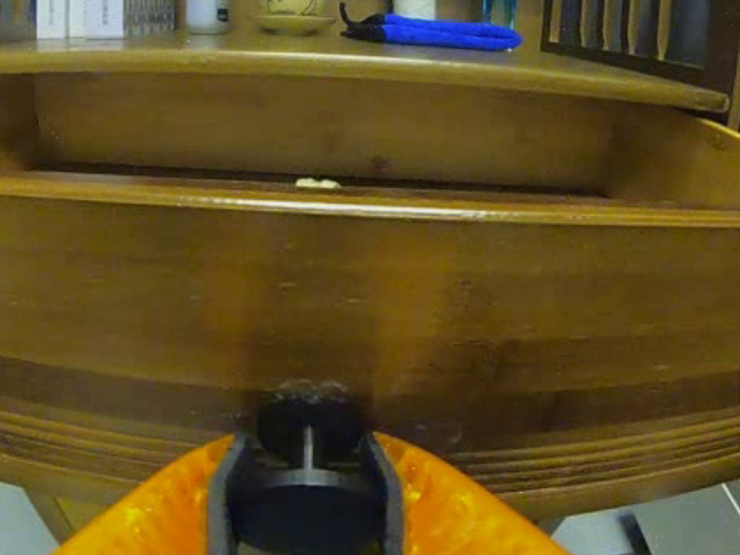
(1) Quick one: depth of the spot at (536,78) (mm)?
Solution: The depth is 299 mm.
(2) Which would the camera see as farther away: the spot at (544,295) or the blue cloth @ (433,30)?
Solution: The blue cloth @ (433,30) is the farther one.
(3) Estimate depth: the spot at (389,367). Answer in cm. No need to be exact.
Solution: It's 15 cm away.
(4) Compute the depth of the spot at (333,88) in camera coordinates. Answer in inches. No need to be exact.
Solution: Roughly 16 in.
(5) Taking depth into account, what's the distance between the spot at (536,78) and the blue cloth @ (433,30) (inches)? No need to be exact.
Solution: Close to 7 in.
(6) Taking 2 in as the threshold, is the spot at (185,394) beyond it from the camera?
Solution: yes
